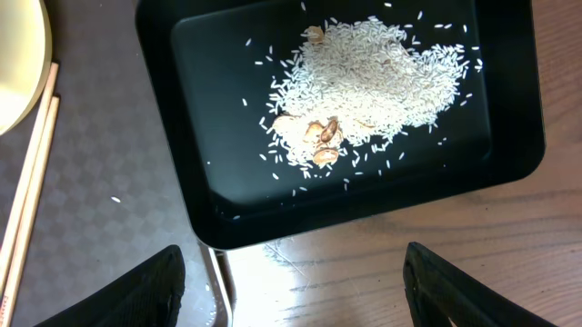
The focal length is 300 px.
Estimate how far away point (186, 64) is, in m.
0.233
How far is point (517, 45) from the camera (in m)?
0.224
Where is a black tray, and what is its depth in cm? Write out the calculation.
Location: (195, 33)
Edge pixels: (164, 126), (538, 88)
Size in the image = sqrt((538 - 164)^2 + (126 - 88)^2) = 376 px
Real size ≈ 27.9 cm
Depth = focal length * real size / size in the image = 300 * 27.9 / 376 = 22.3 cm
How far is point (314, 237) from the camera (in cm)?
26.1
